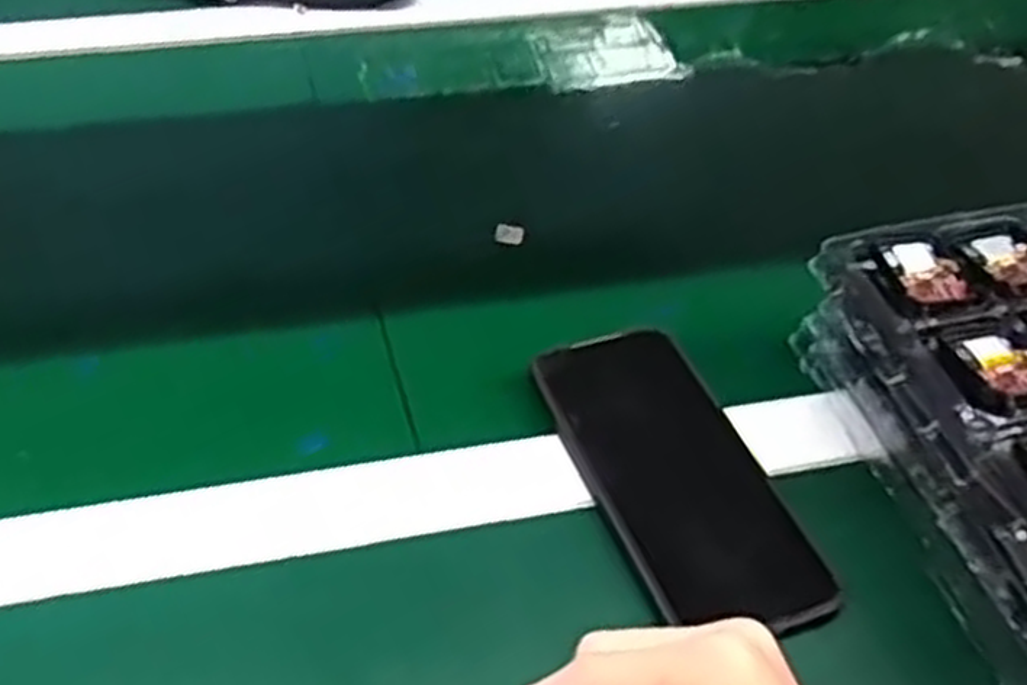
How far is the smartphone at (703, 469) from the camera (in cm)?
48.9
